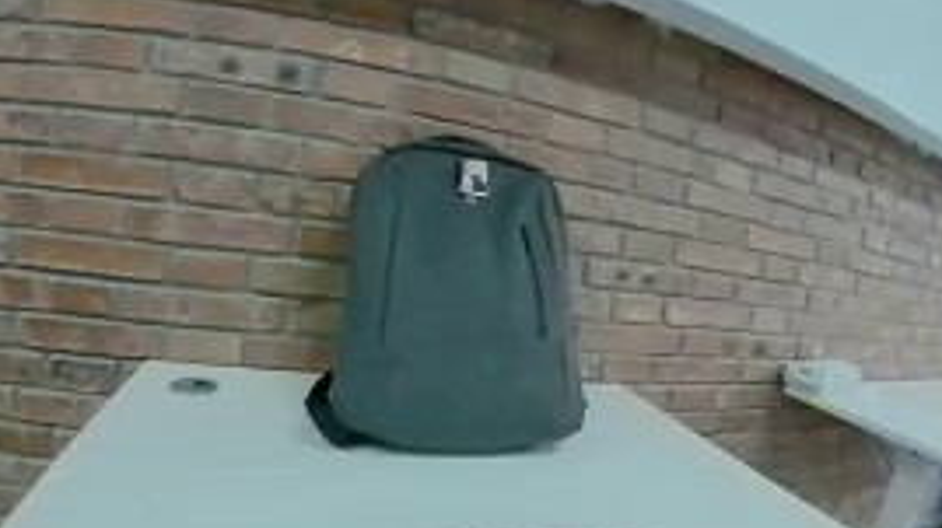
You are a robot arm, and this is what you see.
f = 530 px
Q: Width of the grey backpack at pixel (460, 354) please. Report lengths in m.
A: 0.267 metres
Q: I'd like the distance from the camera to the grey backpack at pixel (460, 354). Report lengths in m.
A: 0.567 metres
